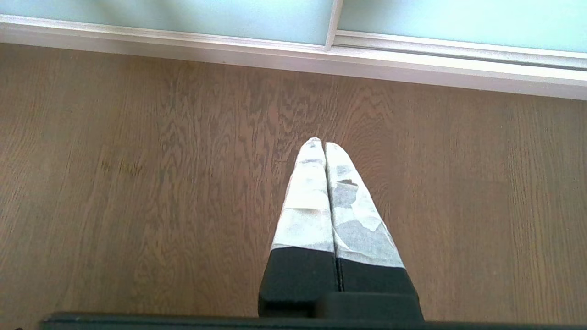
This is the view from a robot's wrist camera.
Operator: So how far away from us is the spot at (297, 14) in this picture, in cm? Round it. Spell it out.
Robot: Fifty-two centimetres
Operator: Is the spot at (222, 33) more distant from the camera than 27 centimetres? Write 1 for yes and 0 for no.
Robot: 1
Operator: If I'm looking through this camera, how far away is the spot at (285, 114), in cm? Round it. Spell it out.
Robot: Sixty-six centimetres
Operator: please estimate depth for the spot at (99, 267)
I need it in cm. Round it. Spell it out.
Robot: Sixty centimetres
Operator: What's the z-distance of the spot at (178, 189) from the camera, in cm? Round it. Spell it out.
Robot: Sixty-three centimetres
